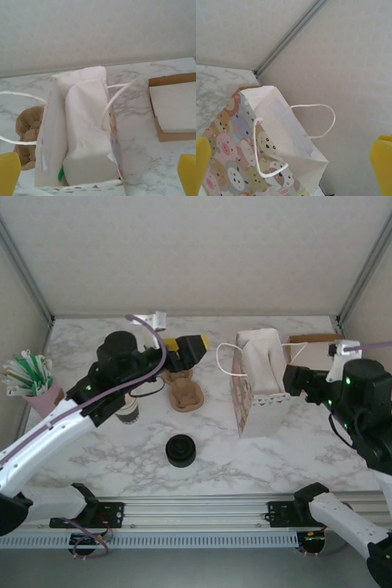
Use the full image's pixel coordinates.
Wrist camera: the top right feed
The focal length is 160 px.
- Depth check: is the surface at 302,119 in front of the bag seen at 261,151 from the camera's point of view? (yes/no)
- no
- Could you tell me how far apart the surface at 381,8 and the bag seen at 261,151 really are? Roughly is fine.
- approximately 65 centimetres
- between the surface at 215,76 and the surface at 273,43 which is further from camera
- the surface at 273,43
